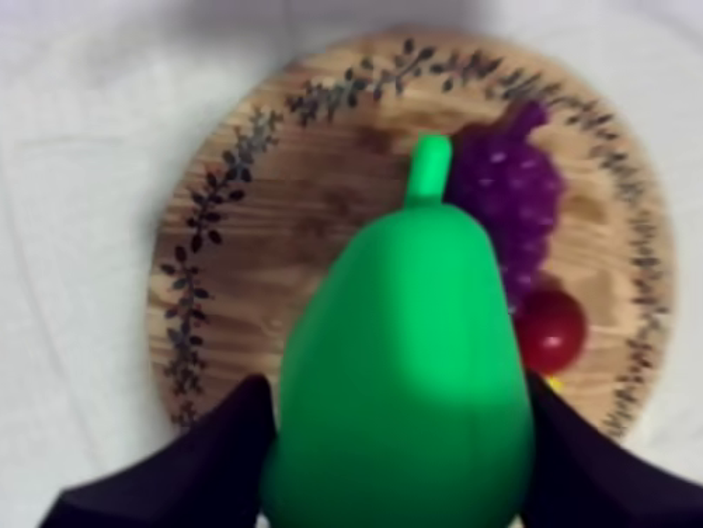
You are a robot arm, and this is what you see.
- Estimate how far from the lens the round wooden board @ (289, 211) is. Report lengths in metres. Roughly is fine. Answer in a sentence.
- The distance from the camera to the round wooden board @ (289, 211) is 0.27 m.
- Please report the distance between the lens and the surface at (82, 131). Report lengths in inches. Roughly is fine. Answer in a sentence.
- Looking through the camera, the surface at (82, 131) is about 10 in away.
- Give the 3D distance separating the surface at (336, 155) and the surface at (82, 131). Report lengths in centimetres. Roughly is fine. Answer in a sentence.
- As the crow flies, the surface at (336, 155) to the surface at (82, 131) is 13 cm.
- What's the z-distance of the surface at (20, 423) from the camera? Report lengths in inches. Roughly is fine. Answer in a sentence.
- In this image, the depth of the surface at (20, 423) is roughly 11 in.
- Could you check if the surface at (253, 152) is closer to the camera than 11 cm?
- no
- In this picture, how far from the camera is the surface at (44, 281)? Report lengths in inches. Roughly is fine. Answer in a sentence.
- Relative to the camera, the surface at (44, 281) sits at a depth of 10 in.
